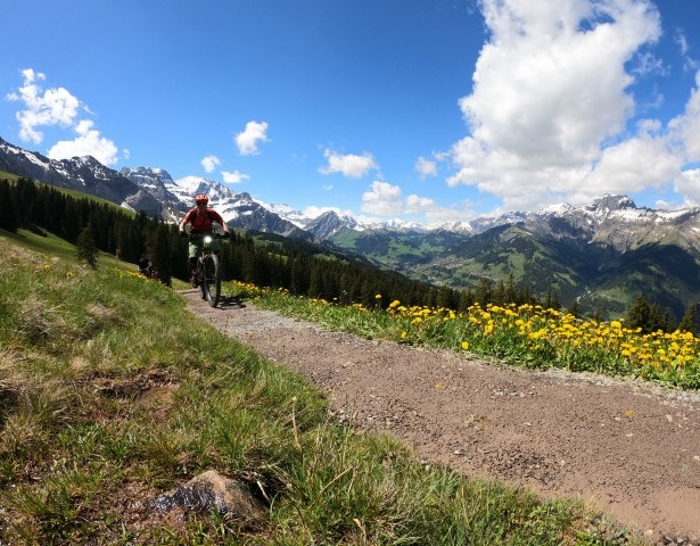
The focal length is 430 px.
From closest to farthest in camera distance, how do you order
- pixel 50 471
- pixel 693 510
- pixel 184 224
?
pixel 50 471 → pixel 693 510 → pixel 184 224

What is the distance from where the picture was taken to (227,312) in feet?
50.9

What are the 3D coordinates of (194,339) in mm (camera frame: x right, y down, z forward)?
(-2516, 1074, 6922)

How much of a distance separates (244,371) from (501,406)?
4.06 meters

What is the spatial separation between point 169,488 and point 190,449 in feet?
1.30

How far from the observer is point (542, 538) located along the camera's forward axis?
11.5 ft

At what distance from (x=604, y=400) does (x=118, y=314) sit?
856cm

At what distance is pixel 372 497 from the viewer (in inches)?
116

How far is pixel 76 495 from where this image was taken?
107 inches

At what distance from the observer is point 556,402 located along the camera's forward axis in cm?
696

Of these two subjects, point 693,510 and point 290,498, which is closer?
point 290,498

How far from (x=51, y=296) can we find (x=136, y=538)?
5926 mm

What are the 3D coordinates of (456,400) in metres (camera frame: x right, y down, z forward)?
(1.76, 2.10, 7.05)

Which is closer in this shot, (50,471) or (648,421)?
(50,471)

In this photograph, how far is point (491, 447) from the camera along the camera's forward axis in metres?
5.59

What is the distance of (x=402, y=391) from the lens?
7.34m

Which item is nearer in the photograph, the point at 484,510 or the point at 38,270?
the point at 484,510

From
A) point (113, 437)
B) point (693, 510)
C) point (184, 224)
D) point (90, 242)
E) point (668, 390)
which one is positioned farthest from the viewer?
point (90, 242)

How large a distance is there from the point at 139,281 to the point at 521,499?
638 inches

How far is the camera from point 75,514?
2537mm

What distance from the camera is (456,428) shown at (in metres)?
6.09

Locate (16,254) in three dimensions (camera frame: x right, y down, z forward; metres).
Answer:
(-9.46, -0.53, 12.17)

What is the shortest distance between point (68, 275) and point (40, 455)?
8.42 meters
